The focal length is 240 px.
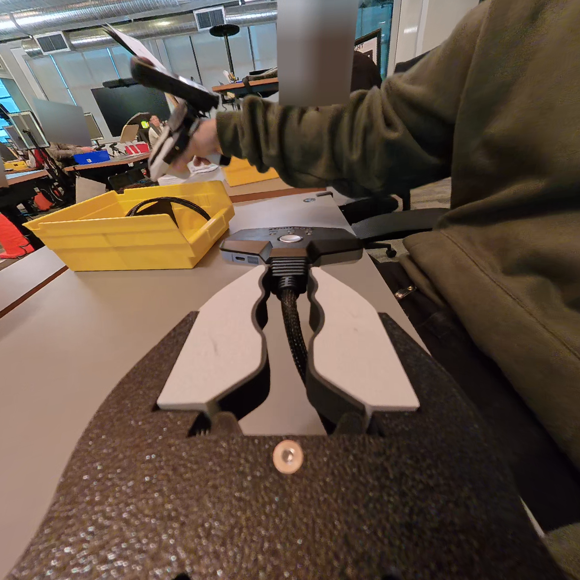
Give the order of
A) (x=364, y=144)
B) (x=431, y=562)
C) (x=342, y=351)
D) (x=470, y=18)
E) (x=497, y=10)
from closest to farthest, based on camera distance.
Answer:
(x=431, y=562), (x=342, y=351), (x=497, y=10), (x=470, y=18), (x=364, y=144)

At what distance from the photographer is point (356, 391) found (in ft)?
0.216

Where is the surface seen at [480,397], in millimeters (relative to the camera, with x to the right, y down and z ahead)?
(173, 98, 221)

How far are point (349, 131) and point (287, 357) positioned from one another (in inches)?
14.26

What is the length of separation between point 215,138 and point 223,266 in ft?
0.753

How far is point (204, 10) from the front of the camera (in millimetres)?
4550

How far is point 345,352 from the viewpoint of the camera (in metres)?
0.077

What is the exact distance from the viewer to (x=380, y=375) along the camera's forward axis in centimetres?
7.0

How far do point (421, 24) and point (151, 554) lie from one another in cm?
472.3

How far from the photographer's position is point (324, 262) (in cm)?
16.3

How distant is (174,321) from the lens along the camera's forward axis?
1.045 feet

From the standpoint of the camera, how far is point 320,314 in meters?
0.094

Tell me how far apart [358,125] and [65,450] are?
52.0 cm

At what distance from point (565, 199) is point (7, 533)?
0.502 meters

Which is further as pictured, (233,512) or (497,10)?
(497,10)

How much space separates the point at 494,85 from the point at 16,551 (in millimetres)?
548

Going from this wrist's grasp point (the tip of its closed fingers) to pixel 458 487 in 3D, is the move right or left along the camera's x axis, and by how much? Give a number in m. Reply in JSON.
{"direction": "right", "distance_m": 0.032}

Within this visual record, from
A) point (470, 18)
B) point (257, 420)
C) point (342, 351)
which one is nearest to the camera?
point (342, 351)

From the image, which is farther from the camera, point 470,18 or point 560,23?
point 470,18

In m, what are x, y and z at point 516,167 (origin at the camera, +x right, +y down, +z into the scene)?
(0.237, -0.128, 0.254)

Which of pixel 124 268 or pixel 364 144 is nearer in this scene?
pixel 364 144

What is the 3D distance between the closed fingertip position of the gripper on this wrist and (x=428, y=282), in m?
0.265

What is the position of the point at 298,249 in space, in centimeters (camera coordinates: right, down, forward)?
(0.5, -2.5, 14.9)

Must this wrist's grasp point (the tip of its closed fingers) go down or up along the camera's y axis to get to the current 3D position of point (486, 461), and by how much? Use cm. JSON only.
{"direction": "down", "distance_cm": 4.7}

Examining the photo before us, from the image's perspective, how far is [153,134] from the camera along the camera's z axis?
3.739 metres

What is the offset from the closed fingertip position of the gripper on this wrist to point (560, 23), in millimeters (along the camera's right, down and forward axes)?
(230, -215, 63)

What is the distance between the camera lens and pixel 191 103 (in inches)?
15.95
